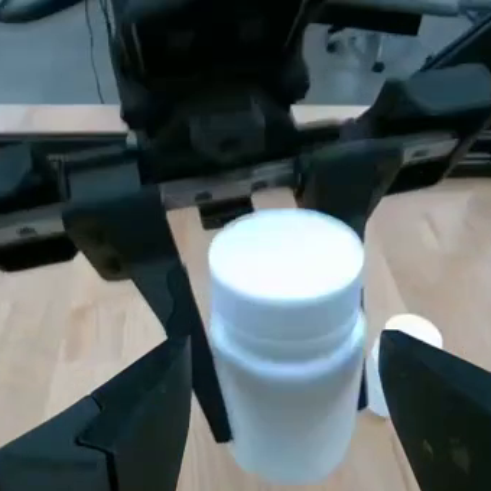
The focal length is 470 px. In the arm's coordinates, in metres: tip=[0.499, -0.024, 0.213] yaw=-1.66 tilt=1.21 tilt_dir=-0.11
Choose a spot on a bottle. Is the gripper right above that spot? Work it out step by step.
Bottle: at (288, 347)
Where the gripper would land: (282, 347)
Gap right in the picture ≈ 0.000 m
Gap up in the picture ≈ -0.007 m
Picture right, in the arm's axes = (cos(yaw), sin(yaw)) = (cos(-1.66), sin(-1.66)) = (-0.089, -0.996)
Picture up, in the arm's axes = (-sin(yaw), cos(yaw)) = (0.996, -0.089)
Move = gap right × picture right + gap up × picture up = 0.000 × (-0.089, -0.996) + (-0.007) × (0.996, -0.089) = (-0.007, 0.001) m
Target = tip + move = (0.499, -0.024) + (-0.007, 0.001) = (0.492, -0.023) m
Distance to move = √((-0.007)² + 0.001²) = 0.007 m
Lined up (within 0.02 m)? 0.007 < 0.02, so yes
